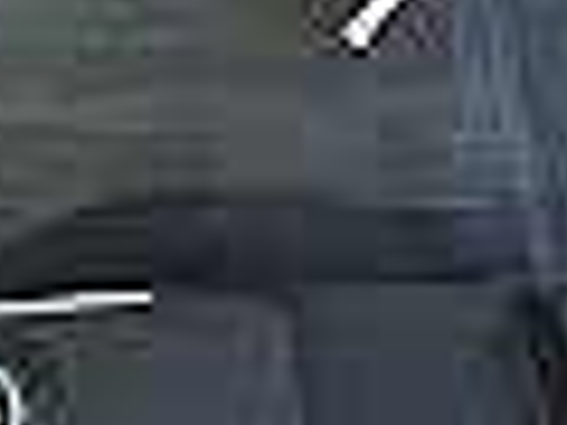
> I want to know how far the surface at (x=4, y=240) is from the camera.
approx. 71.7cm
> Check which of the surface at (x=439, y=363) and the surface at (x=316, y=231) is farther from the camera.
the surface at (x=316, y=231)
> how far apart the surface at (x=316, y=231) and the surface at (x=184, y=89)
approx. 18.4cm
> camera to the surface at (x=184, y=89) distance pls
approx. 80.6cm
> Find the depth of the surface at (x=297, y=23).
approx. 86.9cm
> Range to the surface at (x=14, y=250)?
approx. 71.8cm
